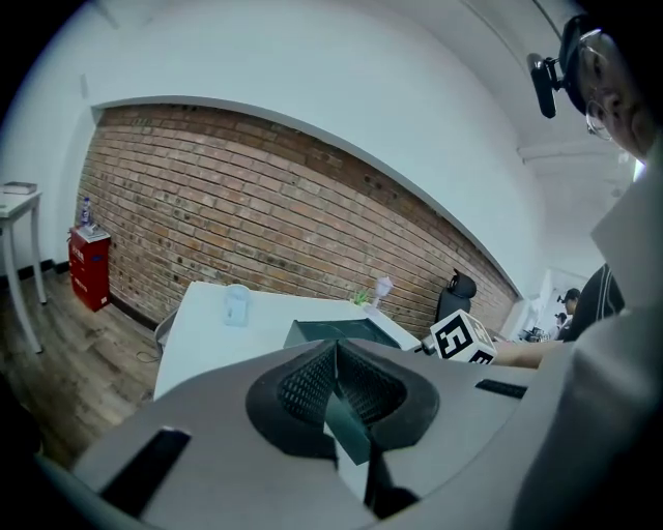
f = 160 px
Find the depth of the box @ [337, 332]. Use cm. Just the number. 31.5
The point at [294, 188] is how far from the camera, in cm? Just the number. 69.4
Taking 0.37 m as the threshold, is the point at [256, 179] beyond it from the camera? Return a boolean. true
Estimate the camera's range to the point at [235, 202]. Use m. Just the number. 0.647
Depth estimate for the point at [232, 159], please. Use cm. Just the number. 58.9
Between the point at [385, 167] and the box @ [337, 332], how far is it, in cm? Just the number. 73.8
